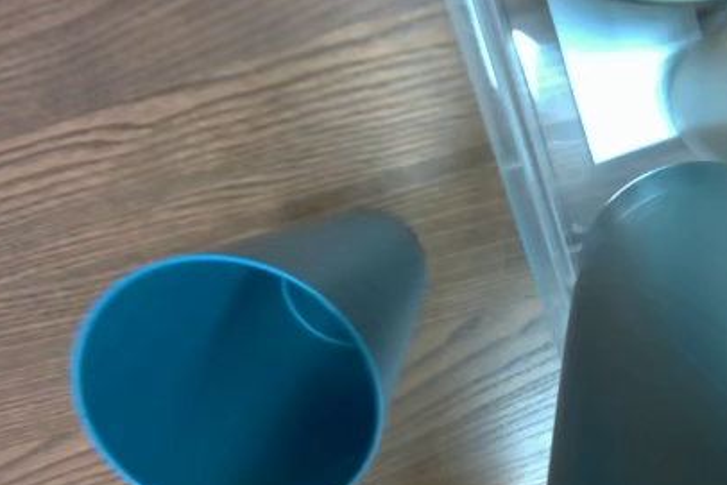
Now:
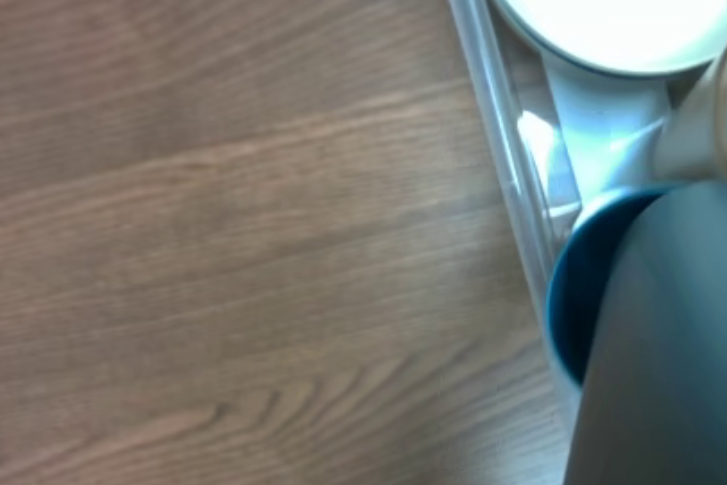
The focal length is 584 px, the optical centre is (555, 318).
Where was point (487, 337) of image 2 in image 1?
[486, 313]
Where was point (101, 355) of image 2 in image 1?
[47, 350]
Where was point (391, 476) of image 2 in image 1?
[388, 464]
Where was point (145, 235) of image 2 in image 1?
[76, 212]
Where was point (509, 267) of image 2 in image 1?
[508, 234]
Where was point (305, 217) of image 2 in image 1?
[263, 184]
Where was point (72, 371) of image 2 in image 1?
[17, 369]
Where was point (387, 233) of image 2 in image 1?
[363, 199]
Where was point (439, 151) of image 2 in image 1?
[418, 97]
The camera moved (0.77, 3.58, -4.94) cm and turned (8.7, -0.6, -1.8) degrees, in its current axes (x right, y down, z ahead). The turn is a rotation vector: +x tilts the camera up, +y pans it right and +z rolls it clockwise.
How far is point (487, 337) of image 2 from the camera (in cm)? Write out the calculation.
Same point in image 1: (486, 313)
Lens distortion: small
Without the rotation = (486, 313) rotated by (-8.7, 0.6, 1.8) degrees = (490, 400)
Parallax in y = 400 - 337 = 63 px
Pixels from centre = 400 - 318 = 82 px
Depth = (focal length · move down - pixels from centre · move ahead) / parallax = (584 · 3.58 - 82 · (-4.94)) / 63 = (2090.72 - (-405.08)) / 63 = 2495.8 / 63 = 39.6 cm
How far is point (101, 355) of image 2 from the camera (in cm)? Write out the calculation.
Same point in image 1: (47, 350)
Lens distortion: too large to triangulate
Estimated depth ≈ 38.1 cm
